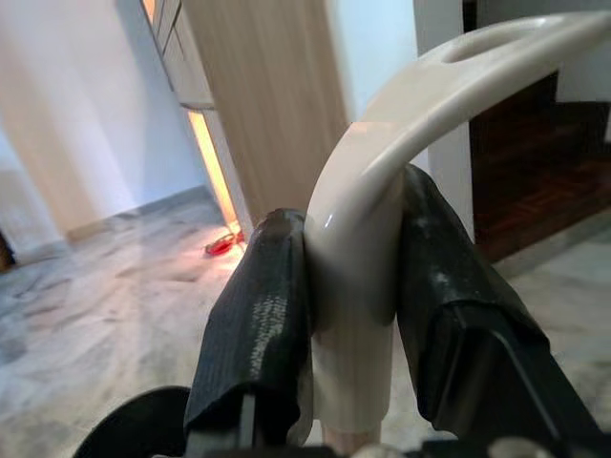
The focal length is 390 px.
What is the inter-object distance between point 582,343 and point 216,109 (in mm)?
1172

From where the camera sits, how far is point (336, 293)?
77 mm

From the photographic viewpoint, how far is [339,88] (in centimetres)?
125.3

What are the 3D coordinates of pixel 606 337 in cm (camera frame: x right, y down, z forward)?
(75.8, 28.3, 96.2)

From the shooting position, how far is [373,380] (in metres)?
0.10

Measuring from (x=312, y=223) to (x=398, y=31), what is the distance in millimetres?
1012

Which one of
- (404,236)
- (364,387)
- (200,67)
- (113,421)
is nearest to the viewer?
(404,236)

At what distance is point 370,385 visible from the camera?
0.317 feet

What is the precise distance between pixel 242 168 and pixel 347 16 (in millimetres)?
538

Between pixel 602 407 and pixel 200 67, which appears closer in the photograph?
pixel 602 407

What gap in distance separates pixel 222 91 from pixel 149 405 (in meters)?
0.85

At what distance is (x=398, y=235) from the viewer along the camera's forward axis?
7.3cm

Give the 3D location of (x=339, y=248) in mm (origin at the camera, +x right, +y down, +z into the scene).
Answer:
(6, 4, 71)

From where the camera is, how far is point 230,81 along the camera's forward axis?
3.690ft

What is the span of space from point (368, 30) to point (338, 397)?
3.566 ft

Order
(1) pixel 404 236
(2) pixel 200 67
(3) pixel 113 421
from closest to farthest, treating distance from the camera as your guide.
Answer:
(1) pixel 404 236 < (3) pixel 113 421 < (2) pixel 200 67

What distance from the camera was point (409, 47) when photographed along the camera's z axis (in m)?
0.93

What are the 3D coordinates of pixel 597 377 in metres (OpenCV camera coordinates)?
(0.683, 0.357, 0.896)

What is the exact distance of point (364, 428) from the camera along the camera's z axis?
4.08 inches

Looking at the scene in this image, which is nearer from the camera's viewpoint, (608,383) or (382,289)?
(382,289)

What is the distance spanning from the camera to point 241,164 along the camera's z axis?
122.6cm

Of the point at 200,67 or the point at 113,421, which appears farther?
the point at 200,67
